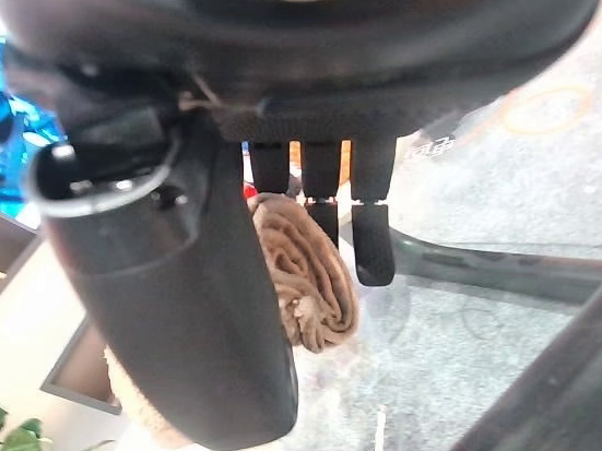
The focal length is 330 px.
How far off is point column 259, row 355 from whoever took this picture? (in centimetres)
8.4 centimetres
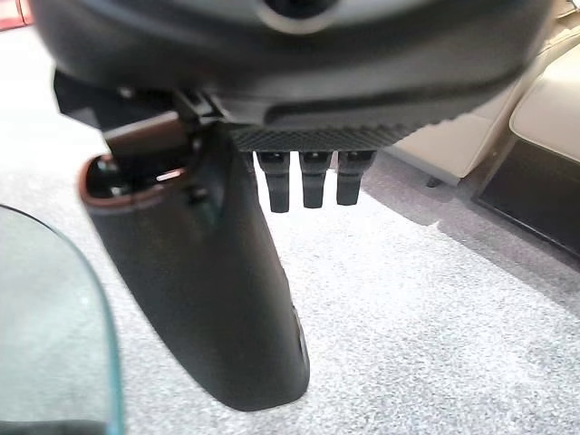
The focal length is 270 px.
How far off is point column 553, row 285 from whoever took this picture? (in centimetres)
52.7 centimetres
